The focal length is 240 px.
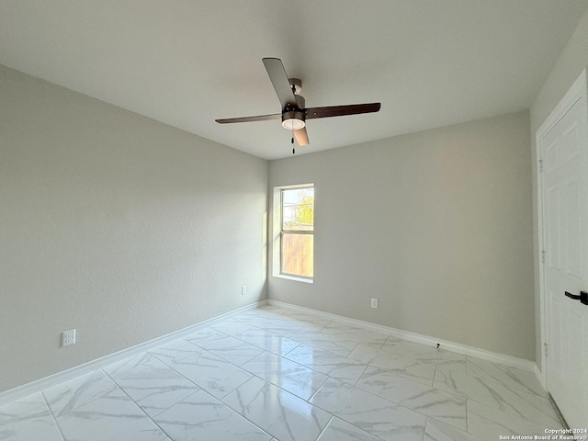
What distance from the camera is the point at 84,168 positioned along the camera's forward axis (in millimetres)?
2139

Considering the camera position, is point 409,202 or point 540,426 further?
point 409,202

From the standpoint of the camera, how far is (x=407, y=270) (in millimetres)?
2846

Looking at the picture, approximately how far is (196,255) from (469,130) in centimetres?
345

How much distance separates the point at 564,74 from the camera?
1.55m

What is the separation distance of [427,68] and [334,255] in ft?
7.77

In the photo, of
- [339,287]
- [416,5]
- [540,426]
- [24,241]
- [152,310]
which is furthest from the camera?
[339,287]

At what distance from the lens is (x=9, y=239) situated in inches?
69.9

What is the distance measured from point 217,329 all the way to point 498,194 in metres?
3.50

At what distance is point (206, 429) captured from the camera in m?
1.53

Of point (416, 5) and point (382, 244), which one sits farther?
point (382, 244)

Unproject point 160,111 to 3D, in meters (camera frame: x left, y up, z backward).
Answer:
(1.37, 1.12, -2.44)

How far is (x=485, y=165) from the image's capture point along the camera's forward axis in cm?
244

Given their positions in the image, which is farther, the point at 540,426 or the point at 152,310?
the point at 152,310

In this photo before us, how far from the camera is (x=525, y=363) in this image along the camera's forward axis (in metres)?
2.21

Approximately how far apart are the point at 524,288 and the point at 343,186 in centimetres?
217

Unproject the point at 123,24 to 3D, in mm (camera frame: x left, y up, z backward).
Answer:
(999, 1150, -1393)

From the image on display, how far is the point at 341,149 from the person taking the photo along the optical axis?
11.1 ft

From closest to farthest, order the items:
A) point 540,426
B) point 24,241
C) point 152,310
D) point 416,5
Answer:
point 416,5 < point 540,426 < point 24,241 < point 152,310

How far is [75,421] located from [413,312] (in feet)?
10.2

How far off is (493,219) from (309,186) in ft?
7.73

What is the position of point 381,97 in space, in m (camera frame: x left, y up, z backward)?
(-0.78, 1.10, -2.12)

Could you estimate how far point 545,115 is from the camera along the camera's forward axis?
6.16 feet
